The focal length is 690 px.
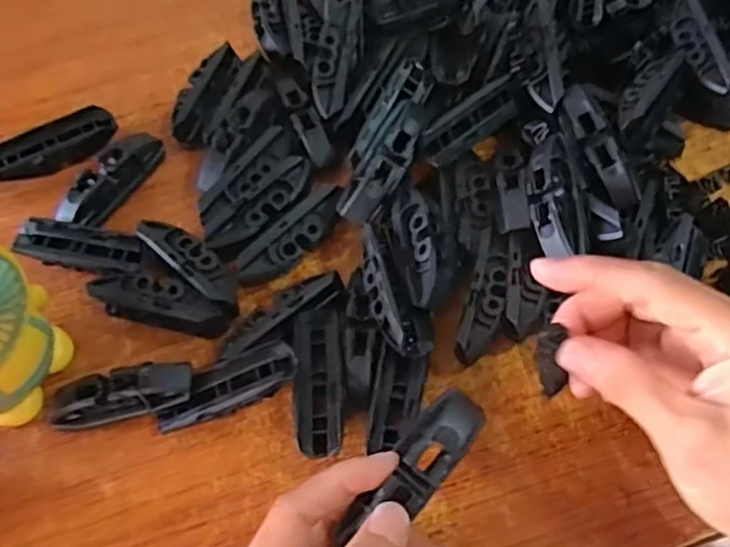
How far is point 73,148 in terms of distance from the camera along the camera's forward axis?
0.422 metres

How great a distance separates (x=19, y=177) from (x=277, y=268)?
17.4 cm

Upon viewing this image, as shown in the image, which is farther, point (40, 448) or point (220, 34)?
point (220, 34)

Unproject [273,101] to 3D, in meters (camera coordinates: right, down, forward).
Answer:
(-0.052, -0.099, 0.413)

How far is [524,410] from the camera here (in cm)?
32.1

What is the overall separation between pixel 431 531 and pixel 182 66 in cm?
33.3

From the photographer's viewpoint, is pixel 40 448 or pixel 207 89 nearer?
pixel 40 448

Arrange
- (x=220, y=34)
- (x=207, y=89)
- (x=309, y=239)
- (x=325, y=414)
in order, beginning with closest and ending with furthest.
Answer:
(x=325, y=414)
(x=309, y=239)
(x=207, y=89)
(x=220, y=34)

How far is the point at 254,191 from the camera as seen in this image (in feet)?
1.245

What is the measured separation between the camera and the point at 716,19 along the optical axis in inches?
15.53

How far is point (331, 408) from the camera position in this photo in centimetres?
31.6

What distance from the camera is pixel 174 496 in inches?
12.71

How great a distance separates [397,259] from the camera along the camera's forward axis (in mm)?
341

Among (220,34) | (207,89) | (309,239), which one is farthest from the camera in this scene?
(220,34)

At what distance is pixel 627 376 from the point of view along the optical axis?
0.762 feet

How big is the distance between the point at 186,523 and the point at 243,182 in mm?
177

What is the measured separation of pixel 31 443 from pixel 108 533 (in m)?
0.063

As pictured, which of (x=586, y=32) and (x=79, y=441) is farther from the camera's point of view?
(x=586, y=32)

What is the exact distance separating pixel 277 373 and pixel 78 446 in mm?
105

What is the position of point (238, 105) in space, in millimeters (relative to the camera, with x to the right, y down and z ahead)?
(-70, -94, 404)

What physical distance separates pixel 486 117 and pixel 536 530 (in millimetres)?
216

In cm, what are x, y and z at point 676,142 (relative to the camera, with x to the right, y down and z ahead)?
(17.1, -7.2, 36.7)

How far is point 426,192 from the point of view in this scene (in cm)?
35.7
